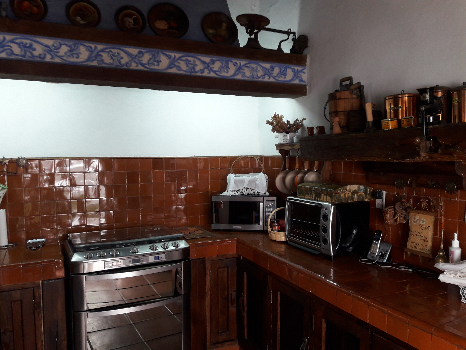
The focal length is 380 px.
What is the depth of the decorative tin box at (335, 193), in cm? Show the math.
Edge pixels: (297, 190), (372, 195)
Physical span across the line of sight ~ 49.9 cm
Span in pixels = sqrt((372 - 297)**2 + (195 - 190)**2) = 75 px
Distance from the camera = focal length * physical span / span in pixels = 380 * 49.9 / 75 = 252.8 cm
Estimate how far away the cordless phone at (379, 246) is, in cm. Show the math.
Edge pixels: (381, 230), (371, 259)
Physical span across the line of sight ~ 18.9 cm
Span in pixels = sqrt((381 - 371)**2 + (259 - 230)**2) = 31 px
Distance from the camera = focal length * physical span / span in pixels = 380 * 18.9 / 31 = 231.7 cm
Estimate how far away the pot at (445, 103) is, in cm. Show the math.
Edge pixels: (442, 86), (443, 121)
Physical span across the line of sight ~ 18.0 cm
Span in pixels = sqrt((443 - 442)**2 + (121 - 86)**2) = 35 px
Distance from the camera = focal length * physical span / span in pixels = 380 * 18.0 / 35 = 195.4 cm
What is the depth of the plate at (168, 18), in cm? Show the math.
Edge pixels: (147, 21), (188, 21)
Physical span across the line of sight ~ 27.8 cm
Span in pixels = 188 - 147 = 41 px
Distance from the camera = focal length * physical span / span in pixels = 380 * 27.8 / 41 = 257.7 cm
